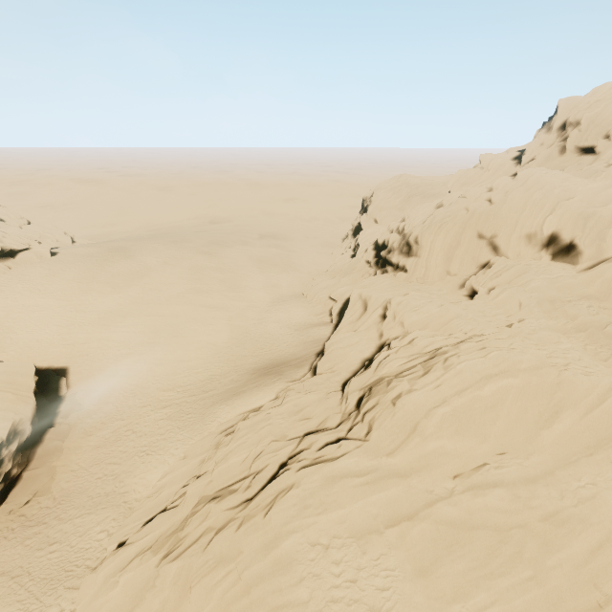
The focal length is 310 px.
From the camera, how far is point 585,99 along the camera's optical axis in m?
30.8

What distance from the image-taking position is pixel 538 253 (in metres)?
25.2

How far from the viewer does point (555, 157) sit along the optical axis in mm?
31078

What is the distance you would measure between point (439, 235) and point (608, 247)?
38.4 ft

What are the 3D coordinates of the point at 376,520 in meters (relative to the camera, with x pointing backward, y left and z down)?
(-11.55, -2.65, 8.10)

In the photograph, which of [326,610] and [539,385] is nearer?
[326,610]

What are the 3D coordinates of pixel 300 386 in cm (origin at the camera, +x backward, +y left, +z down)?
(-2100, 36, 555)

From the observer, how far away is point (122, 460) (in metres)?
22.8

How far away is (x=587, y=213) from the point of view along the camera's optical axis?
857 inches

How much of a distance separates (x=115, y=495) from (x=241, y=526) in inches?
541

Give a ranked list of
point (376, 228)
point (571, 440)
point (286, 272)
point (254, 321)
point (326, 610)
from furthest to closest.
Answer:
point (286, 272), point (376, 228), point (254, 321), point (571, 440), point (326, 610)

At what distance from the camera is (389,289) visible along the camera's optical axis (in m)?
28.5

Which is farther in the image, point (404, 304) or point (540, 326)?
point (404, 304)

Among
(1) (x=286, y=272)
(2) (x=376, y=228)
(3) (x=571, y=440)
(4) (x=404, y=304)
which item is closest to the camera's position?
(3) (x=571, y=440)

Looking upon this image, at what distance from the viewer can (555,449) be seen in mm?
12992

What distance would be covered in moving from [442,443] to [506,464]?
272cm

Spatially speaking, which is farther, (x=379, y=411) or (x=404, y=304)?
(x=404, y=304)

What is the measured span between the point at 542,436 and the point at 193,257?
46415 mm

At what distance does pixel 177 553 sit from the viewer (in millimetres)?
13266

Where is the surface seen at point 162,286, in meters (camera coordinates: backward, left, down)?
(-39.59, 18.62, -2.54)

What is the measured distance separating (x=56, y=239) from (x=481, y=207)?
67.9 meters

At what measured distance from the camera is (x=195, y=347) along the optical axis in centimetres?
3319

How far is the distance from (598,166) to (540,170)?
4994 millimetres
